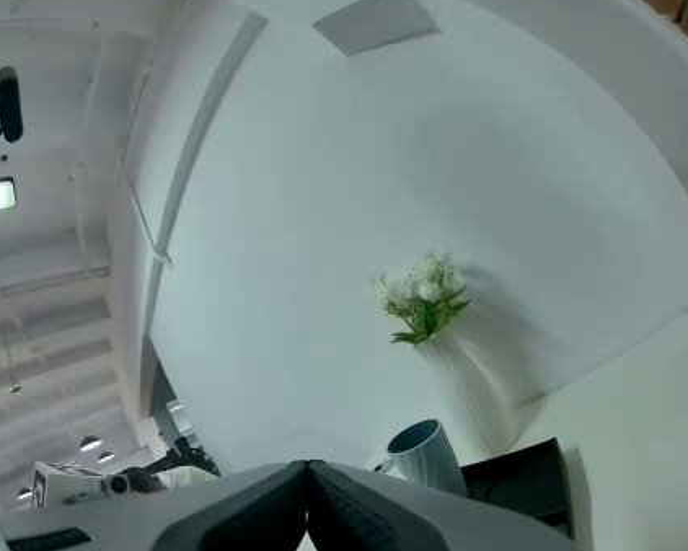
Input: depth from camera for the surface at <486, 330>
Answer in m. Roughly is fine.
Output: About 0.45 m
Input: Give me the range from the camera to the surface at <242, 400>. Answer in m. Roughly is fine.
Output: About 0.95 m
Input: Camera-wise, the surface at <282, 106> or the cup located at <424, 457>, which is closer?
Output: The cup located at <424, 457>
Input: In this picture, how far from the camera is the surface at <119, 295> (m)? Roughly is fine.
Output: About 2.01 m
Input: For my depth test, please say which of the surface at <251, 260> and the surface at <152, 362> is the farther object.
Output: The surface at <152, 362>
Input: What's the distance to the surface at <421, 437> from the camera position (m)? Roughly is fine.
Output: About 0.29 m
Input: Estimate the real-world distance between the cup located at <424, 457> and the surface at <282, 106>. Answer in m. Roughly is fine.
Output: About 0.89 m
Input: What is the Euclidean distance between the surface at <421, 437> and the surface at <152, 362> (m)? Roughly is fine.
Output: About 2.83 m
